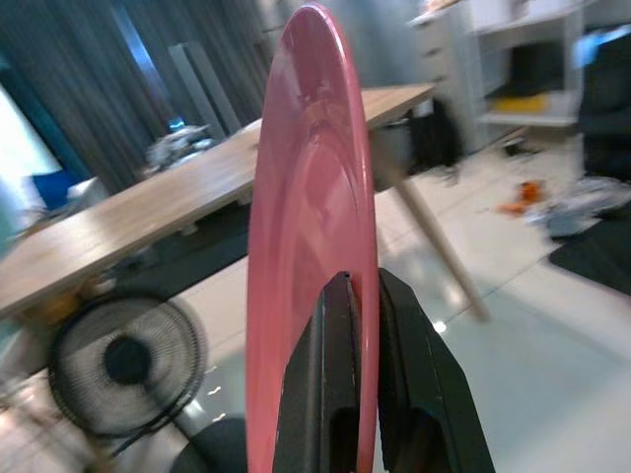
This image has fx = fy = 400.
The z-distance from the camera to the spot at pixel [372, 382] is 7 cm.
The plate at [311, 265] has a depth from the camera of 16 cm.
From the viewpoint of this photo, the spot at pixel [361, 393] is 7 cm away.
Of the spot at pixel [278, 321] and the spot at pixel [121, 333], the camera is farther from the spot at pixel [121, 333].
